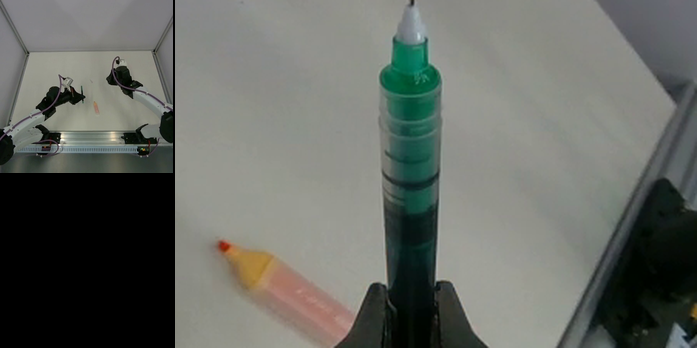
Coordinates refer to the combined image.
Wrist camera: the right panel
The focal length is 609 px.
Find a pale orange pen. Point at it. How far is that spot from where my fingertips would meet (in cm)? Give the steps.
Where the fingertips would meet: at (412, 297), depth ≈ 14.9 cm
Pale orange pen: at (288, 288), depth ≈ 31.2 cm
Forward = object depth - fingertip depth = 31.2 - 14.9 = 16.3 cm
Right of the fingertips ≈ -6.5 cm
Down from the fingertips ≈ 1.6 cm
Distance = sqrt(forward^2 + right^2 + down^2) = sqrt(16.3^2 + (-6.5)^2 + 1.6^2) = 17.6 cm
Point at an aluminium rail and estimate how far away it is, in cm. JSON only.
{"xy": [676, 151], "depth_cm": 63.8}
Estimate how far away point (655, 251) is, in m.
0.500
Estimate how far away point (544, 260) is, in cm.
45.6
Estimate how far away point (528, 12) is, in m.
0.574
